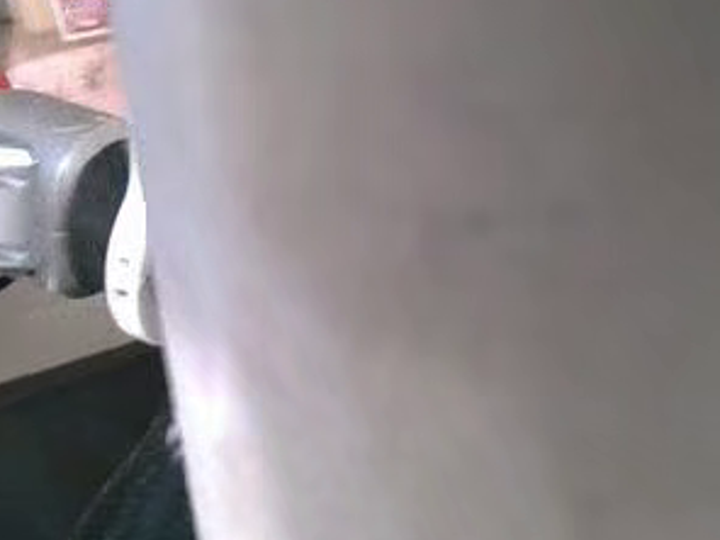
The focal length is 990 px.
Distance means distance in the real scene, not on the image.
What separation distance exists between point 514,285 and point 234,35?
18mm

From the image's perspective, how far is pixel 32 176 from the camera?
29.5 centimetres

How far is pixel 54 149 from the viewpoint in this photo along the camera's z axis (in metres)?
0.291

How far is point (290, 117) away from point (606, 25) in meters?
0.016

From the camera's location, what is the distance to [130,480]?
0.247ft

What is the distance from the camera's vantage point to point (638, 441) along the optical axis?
1.93 inches

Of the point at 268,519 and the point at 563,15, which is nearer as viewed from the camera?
the point at 563,15

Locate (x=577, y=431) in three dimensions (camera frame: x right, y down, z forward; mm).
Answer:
(11, 8, 49)

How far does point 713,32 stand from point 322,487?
33mm

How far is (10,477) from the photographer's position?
0.412 metres

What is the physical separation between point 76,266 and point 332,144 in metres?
0.255

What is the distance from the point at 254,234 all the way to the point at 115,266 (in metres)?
0.228

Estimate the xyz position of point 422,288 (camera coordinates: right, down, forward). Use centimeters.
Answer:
(0.3, 0.1, 4.8)

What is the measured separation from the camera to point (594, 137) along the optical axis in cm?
4.2

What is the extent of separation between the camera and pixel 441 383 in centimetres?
5.0

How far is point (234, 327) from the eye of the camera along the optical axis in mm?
57

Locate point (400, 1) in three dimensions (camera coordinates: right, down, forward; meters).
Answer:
(0.002, -0.012, 0.042)

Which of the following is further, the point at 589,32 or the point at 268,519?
the point at 268,519

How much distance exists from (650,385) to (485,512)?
1.2 centimetres

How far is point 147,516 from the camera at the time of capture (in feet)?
0.235
